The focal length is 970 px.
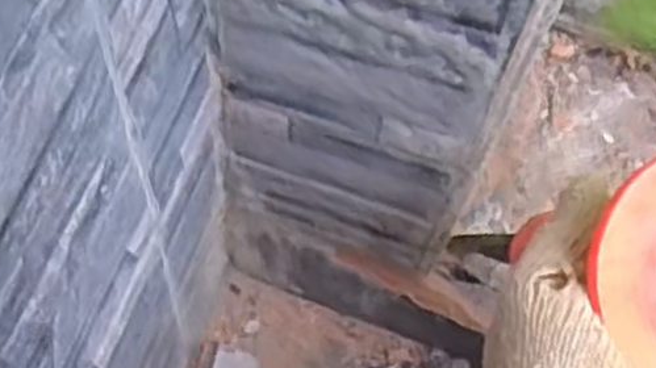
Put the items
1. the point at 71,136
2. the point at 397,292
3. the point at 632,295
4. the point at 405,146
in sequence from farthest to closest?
the point at 397,292 > the point at 405,146 > the point at 632,295 > the point at 71,136

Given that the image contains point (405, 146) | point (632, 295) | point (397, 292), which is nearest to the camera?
point (632, 295)

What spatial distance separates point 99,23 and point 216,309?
1.037 ft

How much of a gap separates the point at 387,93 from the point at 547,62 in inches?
7.96

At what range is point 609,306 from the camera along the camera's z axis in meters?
0.295

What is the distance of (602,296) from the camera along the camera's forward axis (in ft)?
0.966

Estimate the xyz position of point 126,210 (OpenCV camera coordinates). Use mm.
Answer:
(-62, 8, 297)

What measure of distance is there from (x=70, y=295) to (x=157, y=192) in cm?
6.3

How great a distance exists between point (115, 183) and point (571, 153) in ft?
0.935

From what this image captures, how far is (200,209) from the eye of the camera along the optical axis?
15.74 inches

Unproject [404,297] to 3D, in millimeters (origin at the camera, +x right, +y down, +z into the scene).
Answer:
(37, 56, 482)

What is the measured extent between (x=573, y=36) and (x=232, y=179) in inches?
7.46

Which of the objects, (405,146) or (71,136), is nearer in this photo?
(71,136)

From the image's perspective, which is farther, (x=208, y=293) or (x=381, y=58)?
(x=208, y=293)

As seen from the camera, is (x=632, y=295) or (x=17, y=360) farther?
(x=632, y=295)

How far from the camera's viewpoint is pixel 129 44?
0.819 feet

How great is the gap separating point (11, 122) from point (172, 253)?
0.629 feet

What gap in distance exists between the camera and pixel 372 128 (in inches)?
13.43

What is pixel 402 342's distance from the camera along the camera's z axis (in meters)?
0.532

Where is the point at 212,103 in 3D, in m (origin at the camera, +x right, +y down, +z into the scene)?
(-0.042, -0.029, 0.353)

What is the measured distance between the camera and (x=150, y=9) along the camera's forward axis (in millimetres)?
258

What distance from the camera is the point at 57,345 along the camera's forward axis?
0.272 metres

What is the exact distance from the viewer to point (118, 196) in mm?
284
